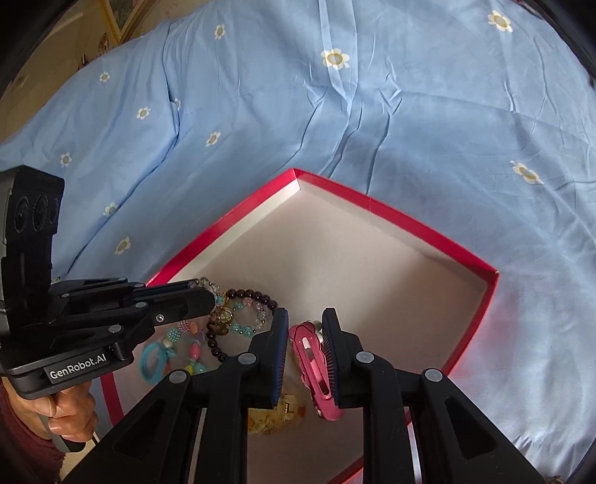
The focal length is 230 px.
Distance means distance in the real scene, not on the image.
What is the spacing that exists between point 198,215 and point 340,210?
0.19m

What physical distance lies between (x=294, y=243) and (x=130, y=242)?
1.122ft

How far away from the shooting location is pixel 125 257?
313 mm

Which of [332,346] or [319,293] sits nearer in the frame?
[332,346]

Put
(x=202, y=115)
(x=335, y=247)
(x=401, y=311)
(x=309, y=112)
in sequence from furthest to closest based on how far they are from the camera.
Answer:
1. (x=202, y=115)
2. (x=309, y=112)
3. (x=335, y=247)
4. (x=401, y=311)

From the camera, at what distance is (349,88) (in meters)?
0.29

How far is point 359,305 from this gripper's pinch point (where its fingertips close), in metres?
0.04

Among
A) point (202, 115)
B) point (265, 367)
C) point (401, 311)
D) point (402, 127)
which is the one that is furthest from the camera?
point (202, 115)

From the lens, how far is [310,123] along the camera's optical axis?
13.09 inches

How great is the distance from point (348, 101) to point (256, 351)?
368mm

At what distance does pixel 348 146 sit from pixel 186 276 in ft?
0.84

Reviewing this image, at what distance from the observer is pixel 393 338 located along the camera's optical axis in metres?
0.13

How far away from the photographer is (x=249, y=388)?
2.66 inches

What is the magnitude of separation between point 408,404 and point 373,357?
0.02 meters

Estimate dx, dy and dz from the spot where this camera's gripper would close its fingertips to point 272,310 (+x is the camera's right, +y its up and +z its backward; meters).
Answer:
(-0.023, -0.003, -0.033)

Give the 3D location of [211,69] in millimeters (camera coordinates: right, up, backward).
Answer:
(-228, 465, -398)

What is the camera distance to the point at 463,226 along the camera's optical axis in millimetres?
155

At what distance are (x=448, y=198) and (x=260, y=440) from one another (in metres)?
0.24

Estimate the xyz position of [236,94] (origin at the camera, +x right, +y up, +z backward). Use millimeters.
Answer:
(-148, 359, -401)

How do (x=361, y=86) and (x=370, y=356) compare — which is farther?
(x=361, y=86)

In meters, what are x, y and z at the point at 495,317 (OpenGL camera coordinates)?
(0.133, -0.043, -0.112)

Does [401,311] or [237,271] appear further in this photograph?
[237,271]

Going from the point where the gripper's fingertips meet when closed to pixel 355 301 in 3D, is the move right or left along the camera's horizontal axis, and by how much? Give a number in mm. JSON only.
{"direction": "right", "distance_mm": 35}

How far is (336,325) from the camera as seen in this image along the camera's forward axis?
0.329ft

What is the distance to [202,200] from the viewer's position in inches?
12.11

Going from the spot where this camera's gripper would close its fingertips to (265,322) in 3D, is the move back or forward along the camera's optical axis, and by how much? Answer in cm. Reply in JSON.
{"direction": "forward", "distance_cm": 2.9}

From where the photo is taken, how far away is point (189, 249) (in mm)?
195
